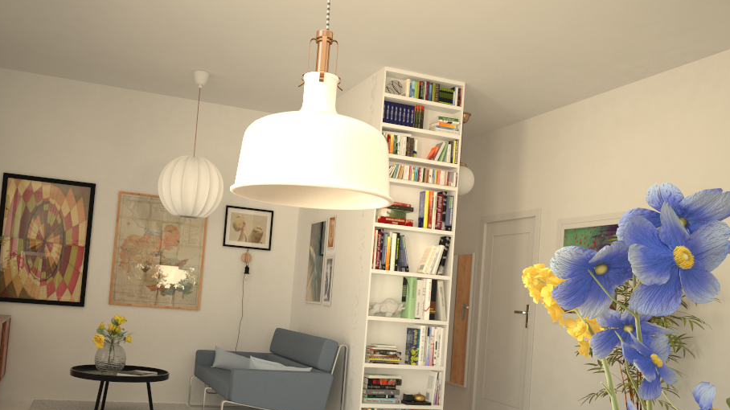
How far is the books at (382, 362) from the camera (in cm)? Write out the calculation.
Edges: (366, 361), (399, 363)
Physical span: about 25.7 cm
Apparent span = sqrt((399 - 366)^2 + (363 - 361)^2) = 33 px
Focal length: about 710 px
Distance = focal length * physical span / apparent span = 710 * 25.7 / 33 = 552.9 cm
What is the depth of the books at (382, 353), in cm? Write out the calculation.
Edges: (368, 351), (401, 353)
Physical span: about 25.5 cm
Apparent span = sqrt((401 - 368)^2 + (353 - 351)^2) = 33 px
Distance = focal length * physical span / apparent span = 710 * 25.5 / 33 = 548.6 cm
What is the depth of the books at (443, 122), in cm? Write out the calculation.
Edges: (433, 121), (459, 124)
Physical span: about 20.9 cm
Apparent span = sqrt((459 - 433)^2 + (124 - 121)^2) = 26 px
Distance = focal length * physical span / apparent span = 710 * 20.9 / 26 = 570.7 cm
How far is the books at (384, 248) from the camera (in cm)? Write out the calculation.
Edges: (386, 232), (383, 269)
Physical span: about 29.2 cm
Apparent span = sqrt((386 - 383)^2 + (269 - 232)^2) = 37 px
Distance = focal length * physical span / apparent span = 710 * 29.2 / 37 = 560.3 cm
